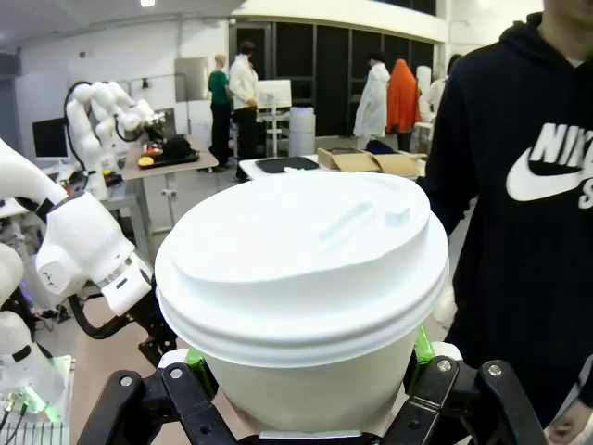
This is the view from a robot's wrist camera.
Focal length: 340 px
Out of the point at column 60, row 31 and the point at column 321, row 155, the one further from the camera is the point at column 60, row 31.
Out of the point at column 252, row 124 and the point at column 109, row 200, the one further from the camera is the point at column 252, row 124.
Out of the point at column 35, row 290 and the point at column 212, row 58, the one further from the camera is the point at column 212, row 58.
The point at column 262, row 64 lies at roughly 5.97 m from the camera.
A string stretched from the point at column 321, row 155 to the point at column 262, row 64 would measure 4.93 m.
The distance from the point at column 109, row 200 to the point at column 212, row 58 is 4.78 m.
